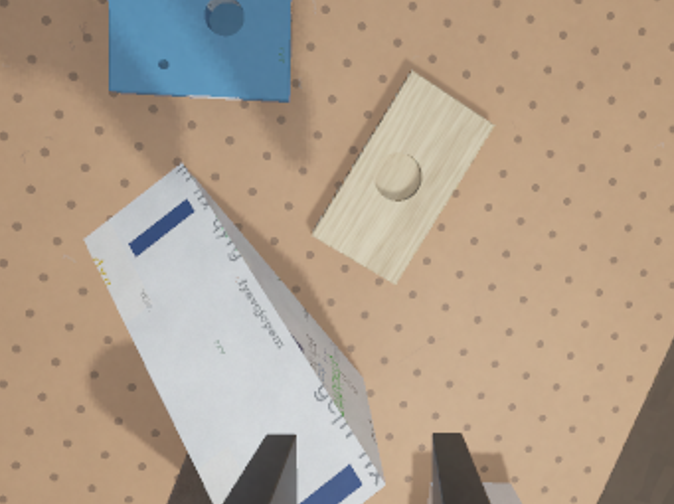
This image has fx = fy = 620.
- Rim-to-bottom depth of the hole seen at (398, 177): 6 mm
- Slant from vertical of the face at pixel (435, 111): 90 deg
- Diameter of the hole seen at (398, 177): 22 mm
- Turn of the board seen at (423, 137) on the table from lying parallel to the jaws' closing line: 58 deg
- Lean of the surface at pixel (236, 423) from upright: 55 deg
